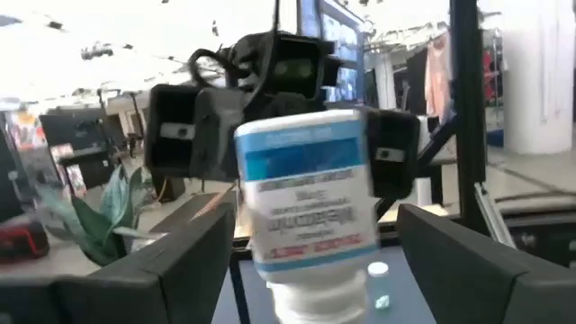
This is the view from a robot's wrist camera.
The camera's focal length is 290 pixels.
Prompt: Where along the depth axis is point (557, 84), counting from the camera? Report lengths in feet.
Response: 9.7 ft

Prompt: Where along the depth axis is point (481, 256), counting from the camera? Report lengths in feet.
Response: 0.2 ft

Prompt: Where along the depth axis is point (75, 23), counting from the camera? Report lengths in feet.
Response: 10.9 ft

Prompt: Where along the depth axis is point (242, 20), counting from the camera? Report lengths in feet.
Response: 14.4 ft

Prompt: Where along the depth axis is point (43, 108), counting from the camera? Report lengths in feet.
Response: 12.0 ft

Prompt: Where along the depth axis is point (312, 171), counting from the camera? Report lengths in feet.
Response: 0.4 ft

